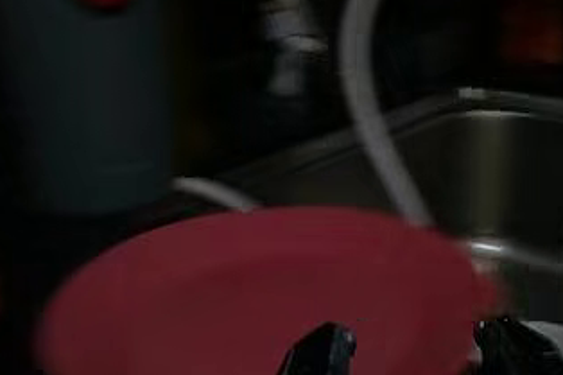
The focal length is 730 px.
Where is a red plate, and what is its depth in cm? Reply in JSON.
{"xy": [167, 338], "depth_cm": 36.6}
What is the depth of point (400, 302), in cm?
39.0
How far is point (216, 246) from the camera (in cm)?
44.8
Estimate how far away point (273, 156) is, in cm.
66.8
